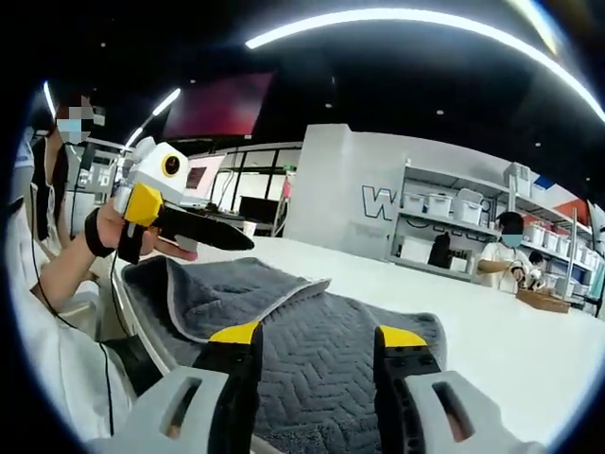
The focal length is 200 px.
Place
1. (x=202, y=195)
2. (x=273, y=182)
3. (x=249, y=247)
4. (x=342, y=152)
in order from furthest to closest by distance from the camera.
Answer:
1. (x=273, y=182)
2. (x=342, y=152)
3. (x=202, y=195)
4. (x=249, y=247)

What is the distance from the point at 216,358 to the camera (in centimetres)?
6.5

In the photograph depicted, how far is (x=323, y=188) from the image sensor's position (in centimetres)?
292.2

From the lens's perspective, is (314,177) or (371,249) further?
(314,177)

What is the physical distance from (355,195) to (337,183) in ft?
1.15

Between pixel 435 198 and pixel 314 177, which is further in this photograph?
pixel 314 177

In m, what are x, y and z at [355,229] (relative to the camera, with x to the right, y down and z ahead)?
(0.596, -0.099, 2.732)

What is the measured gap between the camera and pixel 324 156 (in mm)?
2928

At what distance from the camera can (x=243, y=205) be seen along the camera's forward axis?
3869 mm

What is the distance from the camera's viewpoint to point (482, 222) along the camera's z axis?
208.5 centimetres

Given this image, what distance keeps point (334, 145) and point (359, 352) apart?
3094mm

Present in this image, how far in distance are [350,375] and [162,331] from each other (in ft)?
0.65

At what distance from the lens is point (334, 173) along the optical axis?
2870 mm

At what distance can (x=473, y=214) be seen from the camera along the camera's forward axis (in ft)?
5.54

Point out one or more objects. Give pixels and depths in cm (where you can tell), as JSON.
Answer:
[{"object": "towel", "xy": [321, 364], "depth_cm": 17.3}, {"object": "person", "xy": [506, 251]}, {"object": "table", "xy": [473, 322], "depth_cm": 32.0}]

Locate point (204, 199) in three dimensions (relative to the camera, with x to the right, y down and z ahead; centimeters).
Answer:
(-44.7, -15.5, 73.1)

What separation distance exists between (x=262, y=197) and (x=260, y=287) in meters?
4.07

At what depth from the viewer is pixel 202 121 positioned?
697mm
